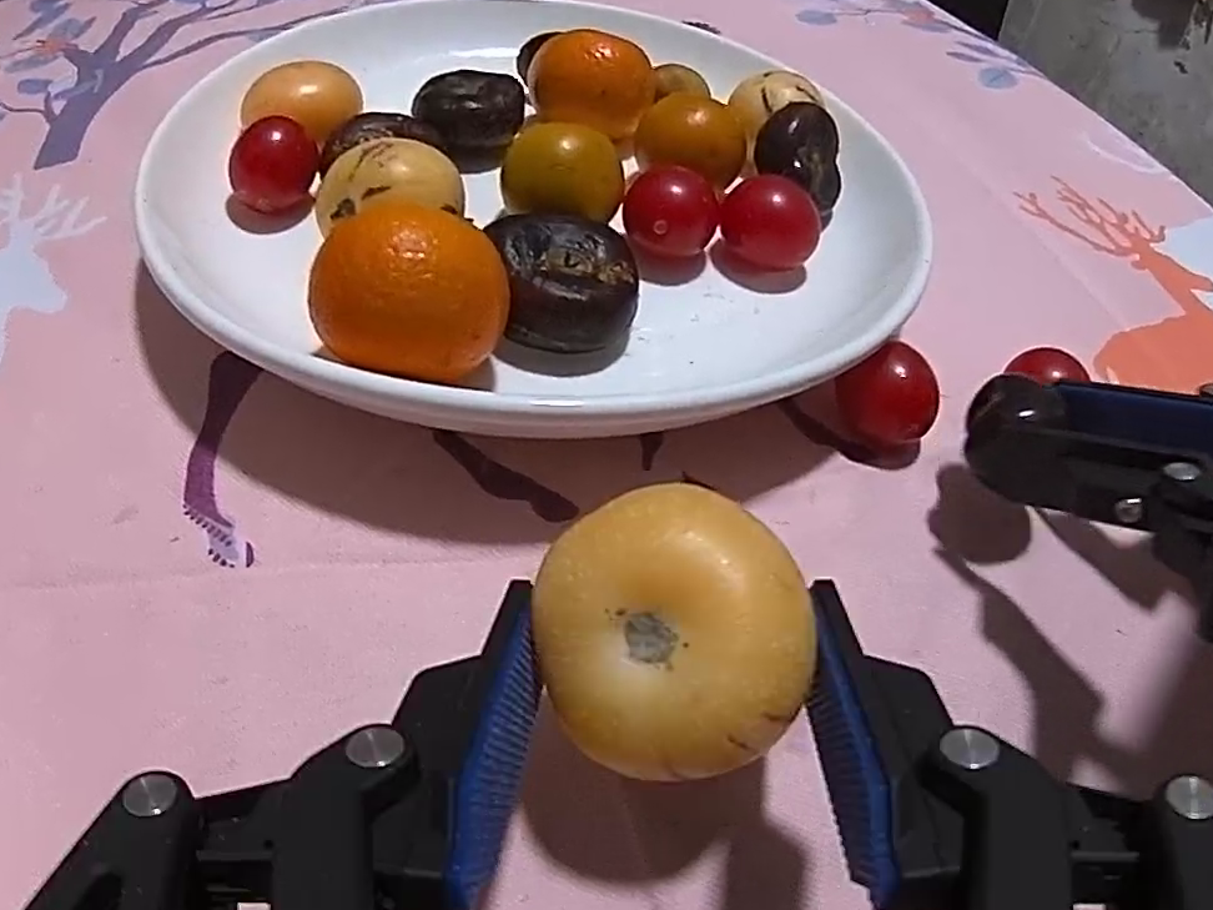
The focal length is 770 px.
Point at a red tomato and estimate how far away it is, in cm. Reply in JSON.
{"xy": [891, 395], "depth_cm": 19.4}
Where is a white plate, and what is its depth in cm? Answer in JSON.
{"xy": [711, 350], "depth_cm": 20.9}
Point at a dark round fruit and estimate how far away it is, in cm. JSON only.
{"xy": [572, 270], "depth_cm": 19.1}
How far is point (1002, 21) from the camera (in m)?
1.606
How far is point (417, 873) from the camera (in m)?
0.061
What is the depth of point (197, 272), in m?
0.169
